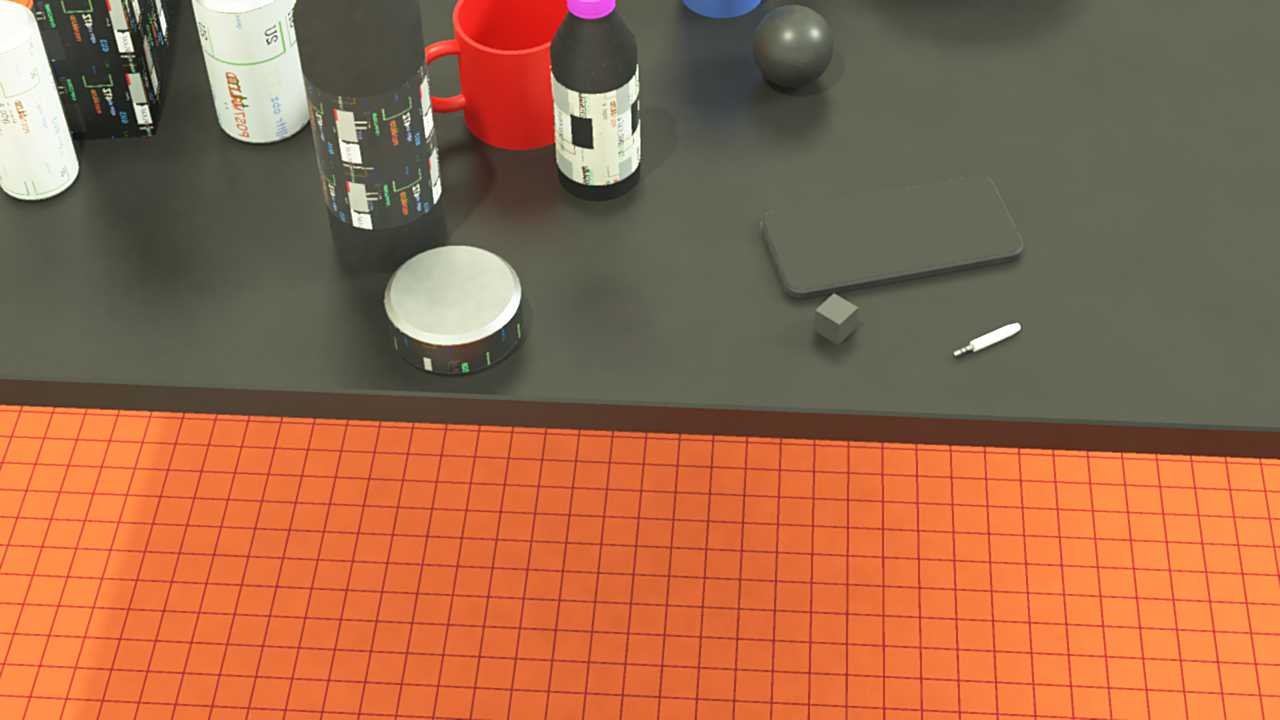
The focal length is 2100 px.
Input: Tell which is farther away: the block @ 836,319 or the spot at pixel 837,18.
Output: The spot at pixel 837,18.
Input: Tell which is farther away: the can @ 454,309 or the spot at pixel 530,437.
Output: The spot at pixel 530,437.
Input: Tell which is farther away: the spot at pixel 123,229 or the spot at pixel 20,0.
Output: The spot at pixel 20,0.
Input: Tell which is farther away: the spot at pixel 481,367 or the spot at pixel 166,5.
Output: The spot at pixel 166,5.
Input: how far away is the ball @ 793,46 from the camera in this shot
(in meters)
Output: 1.44 m.
